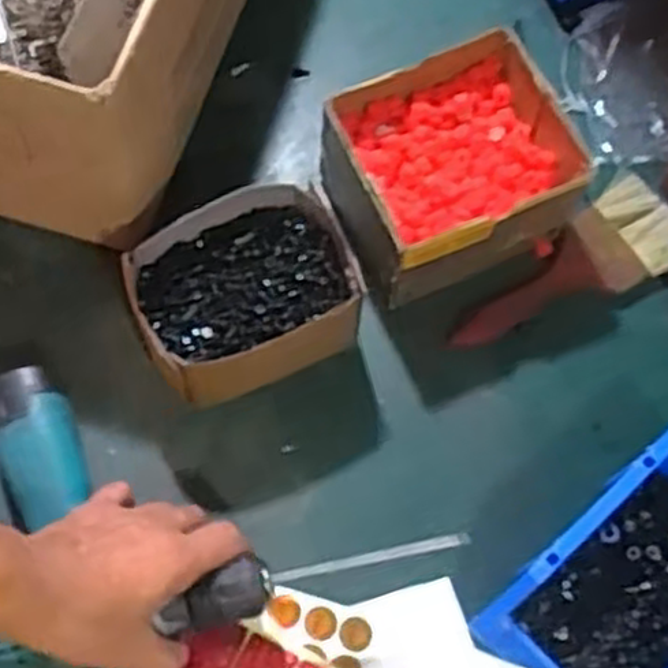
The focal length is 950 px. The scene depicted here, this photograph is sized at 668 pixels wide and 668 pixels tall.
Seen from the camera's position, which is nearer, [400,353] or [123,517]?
[123,517]

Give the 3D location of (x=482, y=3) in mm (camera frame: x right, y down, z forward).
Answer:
(128, -285, 827)

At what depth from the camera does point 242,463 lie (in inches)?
26.37

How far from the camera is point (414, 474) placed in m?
0.667

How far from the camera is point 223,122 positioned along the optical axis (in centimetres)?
80.3

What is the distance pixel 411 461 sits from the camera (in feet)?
2.202

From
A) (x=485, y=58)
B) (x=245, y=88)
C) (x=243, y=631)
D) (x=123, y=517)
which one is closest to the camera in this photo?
(x=123, y=517)

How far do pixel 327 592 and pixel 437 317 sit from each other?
0.215 metres

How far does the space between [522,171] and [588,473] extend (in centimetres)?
22.0

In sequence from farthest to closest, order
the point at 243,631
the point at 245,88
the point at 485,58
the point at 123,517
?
1. the point at 245,88
2. the point at 485,58
3. the point at 243,631
4. the point at 123,517

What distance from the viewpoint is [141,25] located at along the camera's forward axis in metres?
0.551

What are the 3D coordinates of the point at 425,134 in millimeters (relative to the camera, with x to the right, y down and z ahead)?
(67, -146, 699)

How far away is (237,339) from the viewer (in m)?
0.645

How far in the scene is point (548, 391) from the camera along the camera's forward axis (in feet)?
2.285

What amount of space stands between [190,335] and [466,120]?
0.851ft

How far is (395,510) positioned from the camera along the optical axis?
0.657 metres

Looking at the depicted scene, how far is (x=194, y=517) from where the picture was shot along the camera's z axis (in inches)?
23.33

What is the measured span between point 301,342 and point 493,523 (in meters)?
0.183

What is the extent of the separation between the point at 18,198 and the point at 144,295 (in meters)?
0.134

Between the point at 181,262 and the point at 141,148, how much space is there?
83 millimetres

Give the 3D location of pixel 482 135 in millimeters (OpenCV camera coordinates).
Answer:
(109, -146, 706)

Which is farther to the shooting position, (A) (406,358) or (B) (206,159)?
(B) (206,159)

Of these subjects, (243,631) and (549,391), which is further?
(549,391)
